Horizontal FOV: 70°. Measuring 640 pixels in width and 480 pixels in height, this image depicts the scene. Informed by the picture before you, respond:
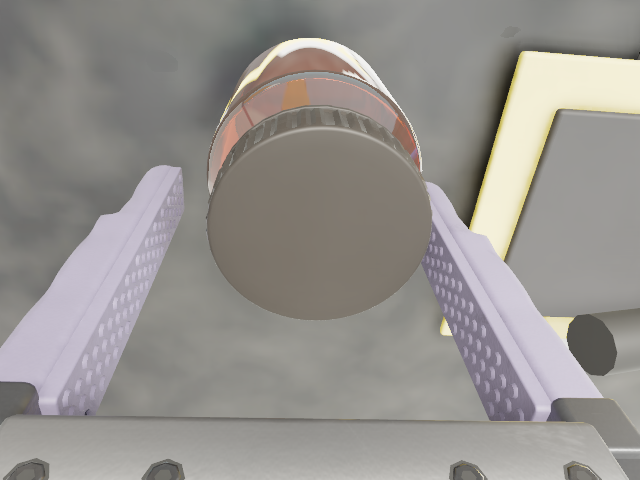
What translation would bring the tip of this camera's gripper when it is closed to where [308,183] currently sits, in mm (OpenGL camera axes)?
(5, -3, 58)

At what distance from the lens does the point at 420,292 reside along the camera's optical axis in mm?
256

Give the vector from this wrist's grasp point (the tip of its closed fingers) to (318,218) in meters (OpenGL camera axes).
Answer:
(0.008, -0.011, 0.053)

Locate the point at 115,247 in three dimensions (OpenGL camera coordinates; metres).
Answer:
(-0.049, -0.002, -0.111)

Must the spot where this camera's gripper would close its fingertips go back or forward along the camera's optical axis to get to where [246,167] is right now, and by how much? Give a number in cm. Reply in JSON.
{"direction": "back", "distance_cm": 6.1}

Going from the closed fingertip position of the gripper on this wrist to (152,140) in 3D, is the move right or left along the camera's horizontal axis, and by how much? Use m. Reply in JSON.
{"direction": "left", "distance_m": 0.066}

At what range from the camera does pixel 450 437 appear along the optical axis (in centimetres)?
6.2

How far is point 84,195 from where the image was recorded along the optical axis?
0.22 metres

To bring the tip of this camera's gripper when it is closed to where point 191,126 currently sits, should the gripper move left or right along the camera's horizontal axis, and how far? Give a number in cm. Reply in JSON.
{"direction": "left", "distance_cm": 4.8}

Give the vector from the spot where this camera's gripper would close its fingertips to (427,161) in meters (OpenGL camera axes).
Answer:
(0.059, 0.021, -0.048)

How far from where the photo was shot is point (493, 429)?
6.4 centimetres

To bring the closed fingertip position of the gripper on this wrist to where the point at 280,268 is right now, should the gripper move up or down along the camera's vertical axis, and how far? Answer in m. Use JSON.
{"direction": "down", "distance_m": 0.024}

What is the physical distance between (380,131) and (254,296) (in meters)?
0.06

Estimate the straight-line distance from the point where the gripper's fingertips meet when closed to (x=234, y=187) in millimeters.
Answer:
60

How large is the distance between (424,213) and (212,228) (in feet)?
0.17

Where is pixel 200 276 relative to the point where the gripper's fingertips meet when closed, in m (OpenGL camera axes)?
(-0.055, -0.036, -0.076)

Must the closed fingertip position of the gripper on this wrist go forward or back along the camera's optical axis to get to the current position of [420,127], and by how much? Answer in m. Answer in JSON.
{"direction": "forward", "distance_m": 0.039}

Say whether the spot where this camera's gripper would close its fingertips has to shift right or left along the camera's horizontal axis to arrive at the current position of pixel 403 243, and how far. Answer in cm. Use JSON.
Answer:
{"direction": "right", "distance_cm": 3.0}

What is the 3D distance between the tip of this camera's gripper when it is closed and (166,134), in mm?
76

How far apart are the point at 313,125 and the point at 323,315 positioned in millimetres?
55
